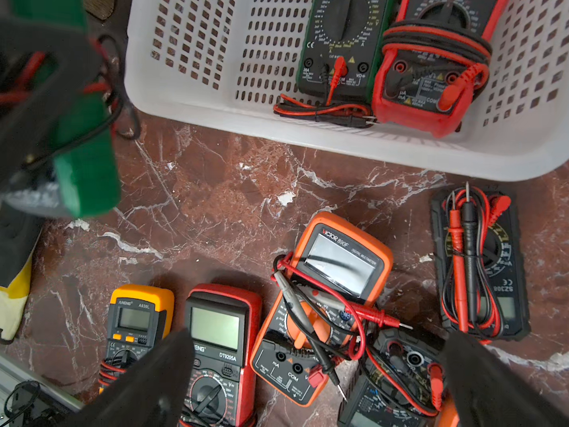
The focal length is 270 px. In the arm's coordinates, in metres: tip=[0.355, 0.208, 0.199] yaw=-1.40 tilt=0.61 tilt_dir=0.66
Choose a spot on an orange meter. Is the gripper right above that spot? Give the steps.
Orange meter: at (341, 263)
Where the gripper would land: (369, 264)
Offset right in the picture ≈ -0.025 m
Offset up in the picture ≈ -0.001 m
Picture right, in the arm's axes = (cos(yaw), sin(yaw)) = (cos(-1.40), sin(-1.40)) = (0.170, -0.985)
Picture up, in the arm's axes = (-sin(yaw), cos(yaw)) = (0.985, 0.170)
Move = offset right · picture right + offset up · picture up = -0.025 · (0.170, -0.985) + (-0.001) · (0.985, 0.170) = (-0.005, 0.024) m
Target = tip + move = (0.355, 0.208) + (-0.005, 0.024) = (0.350, 0.232) m
Length of the move = √((-0.005)² + 0.024²) = 0.025 m
Lined up (within 0.02 m)? 0.025 ≥ 0.02, so no
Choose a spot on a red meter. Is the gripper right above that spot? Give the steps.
Red meter: at (439, 52)
Where the gripper would land: (369, 264)
Offset right in the picture ≈ 0.055 m
Offset up in the picture ≈ 0.151 m
Picture right, in the arm's axes = (cos(yaw), sin(yaw)) = (cos(-1.40), sin(-1.40)) = (0.170, -0.985)
Picture up, in the arm's axes = (-sin(yaw), cos(yaw)) = (0.985, 0.170)
Move = offset right · picture right + offset up · picture up = 0.055 · (0.170, -0.985) + 0.151 · (0.985, 0.170) = (0.158, -0.029) m
Target = tip + move = (0.355, 0.208) + (0.158, -0.029) = (0.513, 0.179) m
Length of the move = √(0.158² + (-0.029)²) = 0.161 m
Lined up (within 0.02 m)? 0.161 ≥ 0.02, so no
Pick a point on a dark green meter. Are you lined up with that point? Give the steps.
Dark green meter: at (341, 24)
Where the gripper would land: (369, 264)
Offset right in the picture ≈ -0.026 m
Offset up in the picture ≈ 0.207 m
Picture right, in the arm's axes = (cos(yaw), sin(yaw)) = (cos(-1.40), sin(-1.40)) = (0.170, -0.985)
Picture up, in the arm's axes = (-sin(yaw), cos(yaw)) = (0.985, 0.170)
Move = offset right · picture right + offset up · picture up = -0.026 · (0.170, -0.985) + 0.207 · (0.985, 0.170) = (0.199, 0.061) m
Target = tip + move = (0.355, 0.208) + (0.199, 0.061) = (0.554, 0.269) m
Length of the move = √(0.199² + 0.061²) = 0.208 m
Lined up (within 0.02 m)? 0.208 ≥ 0.02, so no
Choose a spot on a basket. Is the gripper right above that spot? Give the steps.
Basket: at (481, 161)
Where the gripper would land: (369, 264)
Offset right in the picture ≈ 0.073 m
Offset up in the picture ≈ 0.071 m
Picture right, in the arm's axes = (cos(yaw), sin(yaw)) = (cos(-1.40), sin(-1.40)) = (0.170, -0.985)
Picture up, in the arm's axes = (-sin(yaw), cos(yaw)) = (0.985, 0.170)
Move = offset right · picture right + offset up · picture up = 0.073 · (0.170, -0.985) + 0.071 · (0.985, 0.170) = (0.082, -0.060) m
Target = tip + move = (0.355, 0.208) + (0.082, -0.060) = (0.437, 0.148) m
Length of the move = √(0.082² + (-0.060)²) = 0.102 m
Lined up (within 0.02 m)? 0.102 ≥ 0.02, so no
